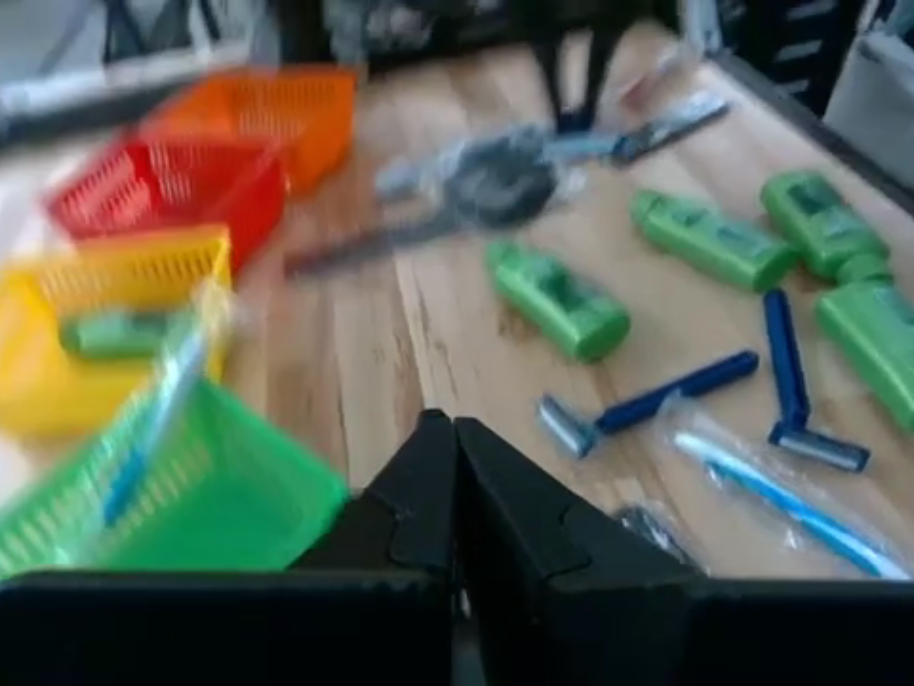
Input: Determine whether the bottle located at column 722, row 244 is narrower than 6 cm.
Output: yes
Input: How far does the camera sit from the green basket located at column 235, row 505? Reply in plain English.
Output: Along the camera's viewing axis, the green basket located at column 235, row 505 is 30.7 cm out.
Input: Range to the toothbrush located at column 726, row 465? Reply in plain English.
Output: Relative to the camera, the toothbrush located at column 726, row 465 sits at a depth of 27.5 cm.
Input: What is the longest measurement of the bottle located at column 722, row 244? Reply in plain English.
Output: A ruler laid along the bottle located at column 722, row 244 would read about 9.9 cm.
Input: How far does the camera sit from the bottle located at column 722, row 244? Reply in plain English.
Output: The bottle located at column 722, row 244 has a depth from the camera of 35.4 cm.
